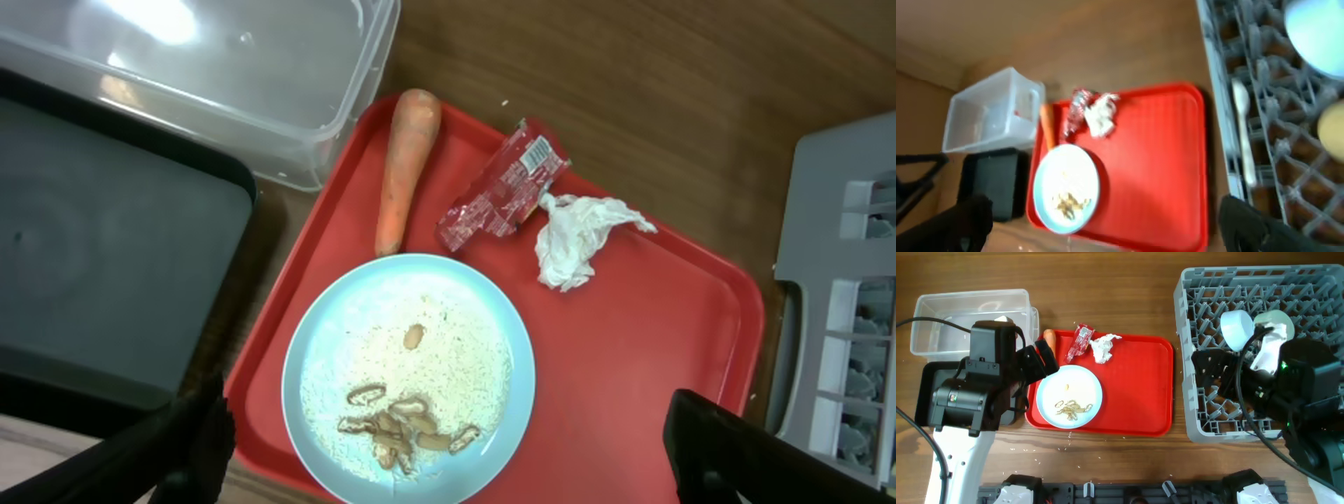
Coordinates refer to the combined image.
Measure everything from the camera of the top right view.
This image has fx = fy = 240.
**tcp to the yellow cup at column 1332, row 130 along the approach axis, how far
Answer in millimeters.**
around 149 millimeters

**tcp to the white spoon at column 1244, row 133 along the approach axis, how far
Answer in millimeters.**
around 237 millimeters

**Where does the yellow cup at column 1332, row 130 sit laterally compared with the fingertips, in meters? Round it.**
0.24 meters to the right

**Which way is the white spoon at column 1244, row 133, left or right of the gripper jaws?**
right

